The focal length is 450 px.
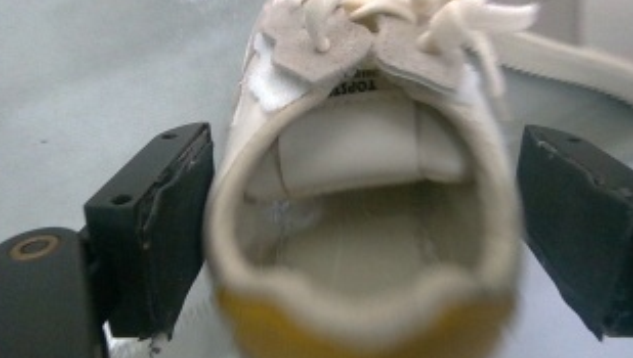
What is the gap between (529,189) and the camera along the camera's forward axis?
97 mm

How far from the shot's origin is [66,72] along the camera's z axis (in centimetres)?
17.2

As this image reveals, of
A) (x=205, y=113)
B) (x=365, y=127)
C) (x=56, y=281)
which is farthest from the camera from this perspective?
(x=205, y=113)

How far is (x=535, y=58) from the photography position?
0.547 feet

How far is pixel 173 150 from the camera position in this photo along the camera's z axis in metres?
0.09

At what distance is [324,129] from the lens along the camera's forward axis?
9.0cm

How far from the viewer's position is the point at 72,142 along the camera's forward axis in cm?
16.1

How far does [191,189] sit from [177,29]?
11.3 centimetres

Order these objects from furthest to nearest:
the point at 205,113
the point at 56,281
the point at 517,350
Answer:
the point at 205,113
the point at 517,350
the point at 56,281

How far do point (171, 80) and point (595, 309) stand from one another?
0.15m

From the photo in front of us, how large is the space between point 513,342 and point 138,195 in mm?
118

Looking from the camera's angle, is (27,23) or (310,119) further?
(27,23)

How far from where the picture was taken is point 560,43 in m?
0.17

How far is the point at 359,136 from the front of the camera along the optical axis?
0.292 ft

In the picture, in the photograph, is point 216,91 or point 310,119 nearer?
point 310,119

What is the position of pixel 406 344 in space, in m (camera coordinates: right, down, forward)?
(0.016, 0.030, 0.080)

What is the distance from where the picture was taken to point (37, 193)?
0.15m

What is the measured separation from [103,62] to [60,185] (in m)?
0.05

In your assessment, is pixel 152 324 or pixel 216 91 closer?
pixel 152 324

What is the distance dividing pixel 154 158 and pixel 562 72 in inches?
6.08

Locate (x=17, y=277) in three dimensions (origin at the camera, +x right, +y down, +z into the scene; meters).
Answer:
(-0.042, 0.014, 0.065)

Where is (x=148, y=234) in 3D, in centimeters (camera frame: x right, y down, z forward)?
(-2.7, 0.9, 7.4)

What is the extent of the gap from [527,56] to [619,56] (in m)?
0.04
